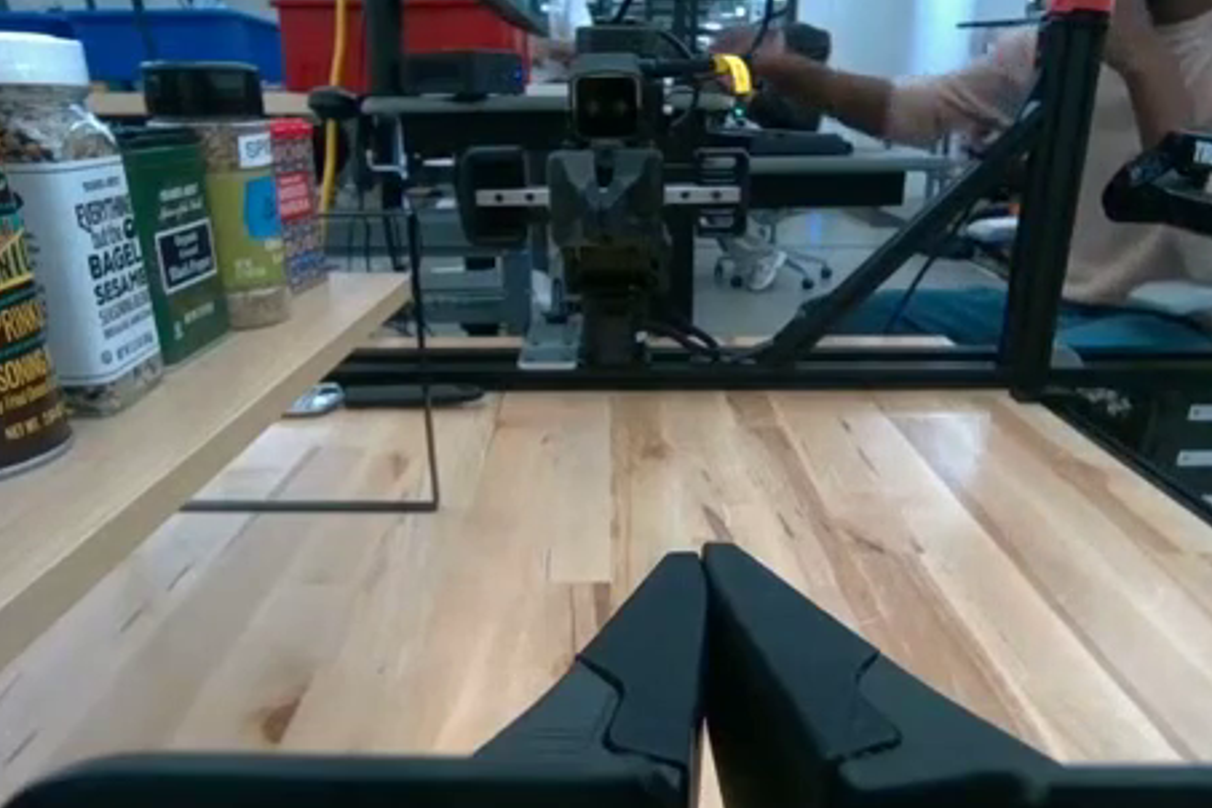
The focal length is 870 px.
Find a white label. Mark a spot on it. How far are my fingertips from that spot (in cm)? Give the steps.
Where the fingertips would meet: pixel (711, 589), depth ≈ 11.0 cm
White label: pixel (78, 218), depth ≈ 25.1 cm
Ahead = object depth - fingertip depth = 25.1 - 11.0 = 14.1 cm
Right of the fingertips ≈ -17.1 cm
Down from the fingertips ≈ -8.3 cm
Straight-line distance = √(ahead² + right² + down²) = √(14.1² + (-17.1)² + (-8.3)²) = 23.7 cm
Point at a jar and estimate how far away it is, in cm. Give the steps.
Location: (54, 137)
Edge pixels: (28, 34), (125, 404)
Apparent span = √((125 - 28)² + (404 - 34)²) = 383 px
Actual span ≈ 10.8 cm
Depth = focal length · actual span / apparent span = 870 · 10.8 / 383 = 24.5 cm
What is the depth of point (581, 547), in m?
0.504
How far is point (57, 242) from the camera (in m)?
0.248
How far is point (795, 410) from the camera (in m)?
0.724
